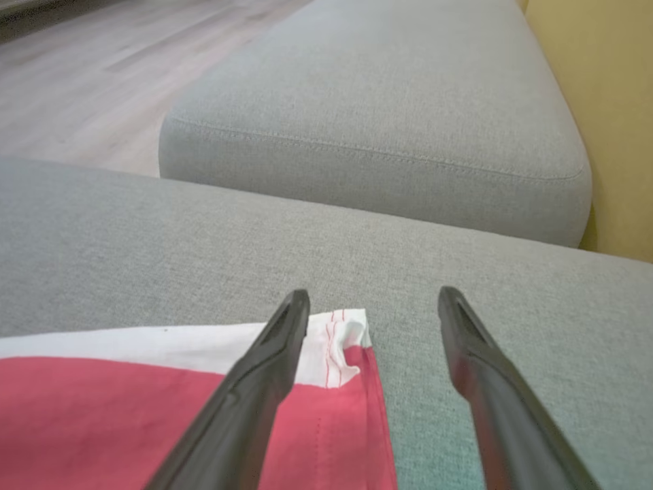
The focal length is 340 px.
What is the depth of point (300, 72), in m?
0.45
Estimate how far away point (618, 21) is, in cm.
46.1
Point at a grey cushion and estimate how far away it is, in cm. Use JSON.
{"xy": [387, 109], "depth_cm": 39.9}
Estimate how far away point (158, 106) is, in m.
1.15
